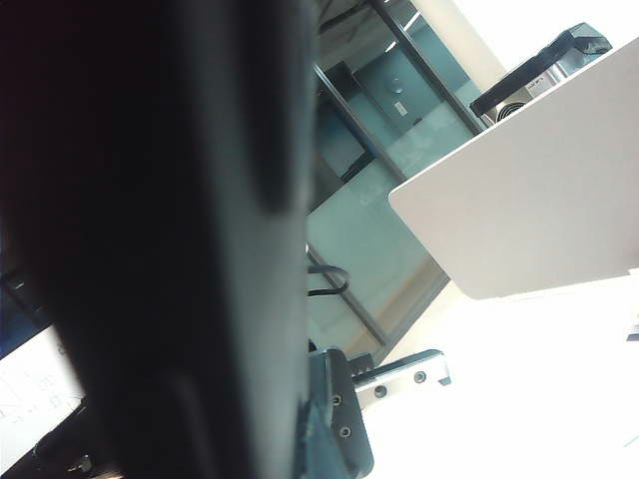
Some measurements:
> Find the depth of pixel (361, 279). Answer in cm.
355.2cm
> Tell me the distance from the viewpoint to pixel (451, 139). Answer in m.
3.616m
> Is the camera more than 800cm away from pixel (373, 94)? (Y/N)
N
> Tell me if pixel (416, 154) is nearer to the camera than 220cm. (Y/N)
N
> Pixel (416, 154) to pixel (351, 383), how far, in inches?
137.9in
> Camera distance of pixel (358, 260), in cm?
354.9cm
